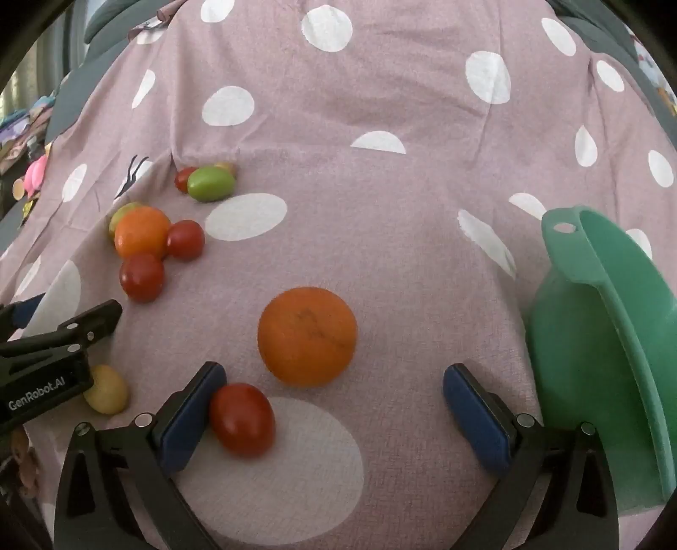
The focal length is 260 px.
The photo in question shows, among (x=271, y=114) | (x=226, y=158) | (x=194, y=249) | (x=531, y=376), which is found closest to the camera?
(x=531, y=376)

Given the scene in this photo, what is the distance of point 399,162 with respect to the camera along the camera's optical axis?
230 mm

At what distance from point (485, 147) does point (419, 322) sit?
0.860 ft

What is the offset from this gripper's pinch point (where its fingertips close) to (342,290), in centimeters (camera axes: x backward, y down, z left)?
(-2.7, -3.6, -0.2)

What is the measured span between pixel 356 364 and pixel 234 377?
0.202 feet

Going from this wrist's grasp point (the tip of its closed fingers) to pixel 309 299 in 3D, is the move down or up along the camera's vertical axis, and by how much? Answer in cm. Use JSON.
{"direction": "up", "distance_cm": 3.2}

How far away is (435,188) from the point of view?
0.19 meters

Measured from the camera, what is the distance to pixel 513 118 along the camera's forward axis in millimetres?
214

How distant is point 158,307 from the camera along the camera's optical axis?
139 mm

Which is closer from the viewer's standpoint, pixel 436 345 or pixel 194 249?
pixel 436 345

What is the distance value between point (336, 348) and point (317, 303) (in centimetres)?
2.0

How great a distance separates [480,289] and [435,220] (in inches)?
2.69

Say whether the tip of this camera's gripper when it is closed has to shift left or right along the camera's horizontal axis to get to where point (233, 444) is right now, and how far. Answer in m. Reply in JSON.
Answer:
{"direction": "left", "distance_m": 0.042}

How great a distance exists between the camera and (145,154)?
0.22 meters

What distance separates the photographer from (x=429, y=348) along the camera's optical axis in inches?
5.02

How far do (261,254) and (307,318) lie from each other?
0.288 feet

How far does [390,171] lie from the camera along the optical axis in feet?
0.73

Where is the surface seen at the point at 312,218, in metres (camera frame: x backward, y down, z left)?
(-0.200, -0.056, 0.020)

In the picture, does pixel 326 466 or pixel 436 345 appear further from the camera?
pixel 436 345

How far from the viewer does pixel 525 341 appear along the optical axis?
0.321 feet

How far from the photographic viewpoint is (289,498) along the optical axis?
0.08m

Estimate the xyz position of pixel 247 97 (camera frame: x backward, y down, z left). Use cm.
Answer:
(-24.6, -24.0, 11.3)

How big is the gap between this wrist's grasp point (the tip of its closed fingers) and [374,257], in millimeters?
76

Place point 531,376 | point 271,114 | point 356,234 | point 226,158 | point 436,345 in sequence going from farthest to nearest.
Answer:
point 271,114
point 226,158
point 356,234
point 436,345
point 531,376

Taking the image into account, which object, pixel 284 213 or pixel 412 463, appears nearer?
pixel 412 463

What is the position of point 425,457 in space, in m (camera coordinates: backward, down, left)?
(-0.087, 0.069, -0.036)

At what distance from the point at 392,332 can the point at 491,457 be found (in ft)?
0.28
